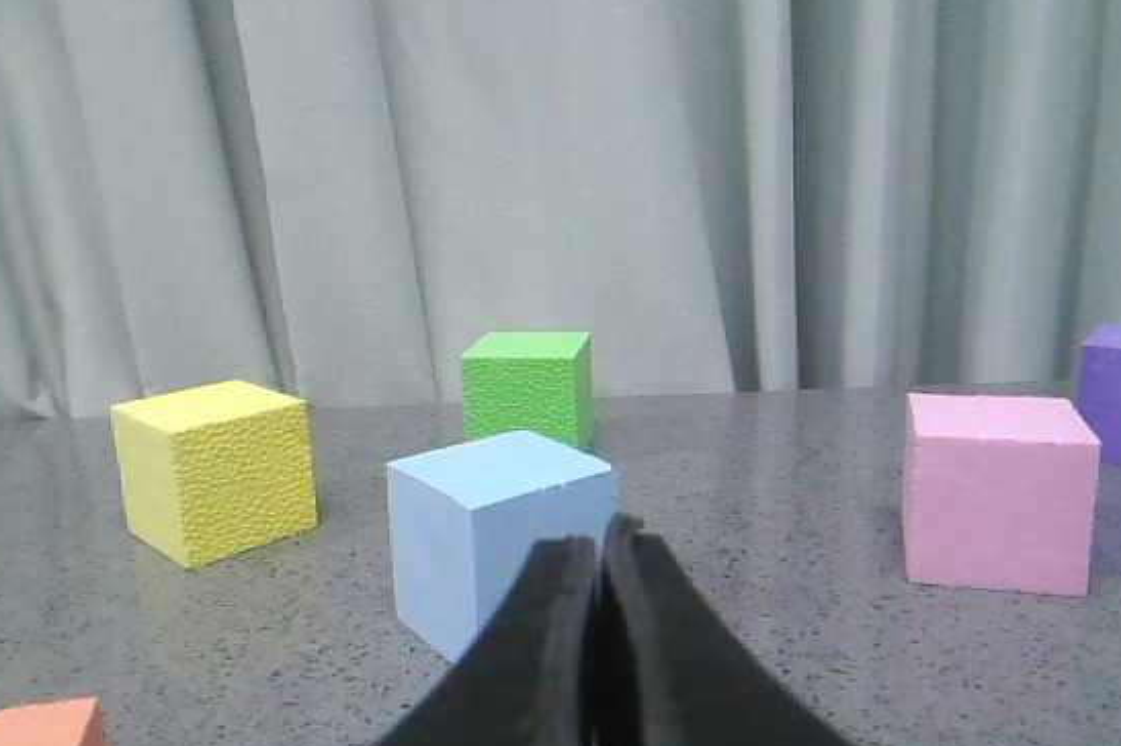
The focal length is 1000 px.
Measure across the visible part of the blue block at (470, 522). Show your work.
Physical size: about 7.9 cm
Edges: (393, 585), (565, 445)
Size in pixels = sqrt((565 - 393)^2 + (585 - 445)^2) = 222 px
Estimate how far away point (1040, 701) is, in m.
0.31
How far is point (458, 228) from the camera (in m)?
0.65
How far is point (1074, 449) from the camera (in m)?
0.36
